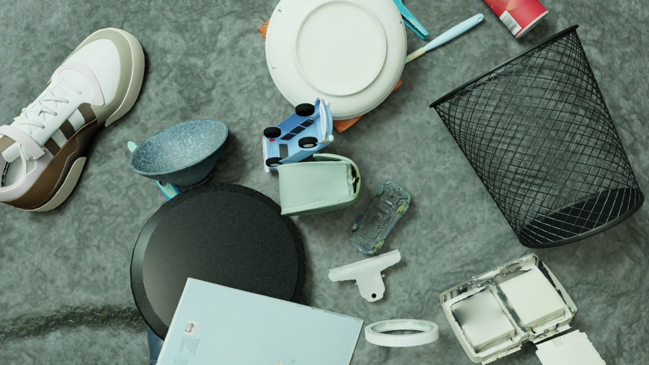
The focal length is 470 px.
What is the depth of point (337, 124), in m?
0.598
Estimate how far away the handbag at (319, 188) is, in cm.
60.1
